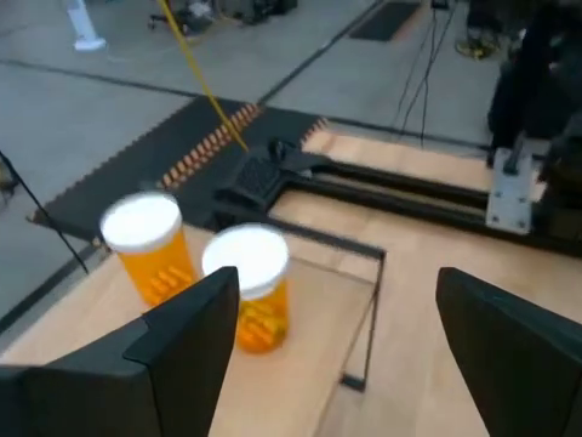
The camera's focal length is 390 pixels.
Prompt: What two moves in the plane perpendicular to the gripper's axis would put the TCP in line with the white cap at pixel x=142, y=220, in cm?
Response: left by 10.4 cm, down by 2.1 cm

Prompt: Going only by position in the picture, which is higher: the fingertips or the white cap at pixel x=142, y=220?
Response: the white cap at pixel x=142, y=220

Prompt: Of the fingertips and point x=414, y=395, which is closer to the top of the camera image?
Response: the fingertips

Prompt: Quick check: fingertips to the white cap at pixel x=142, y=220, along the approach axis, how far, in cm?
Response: ~11.8 cm

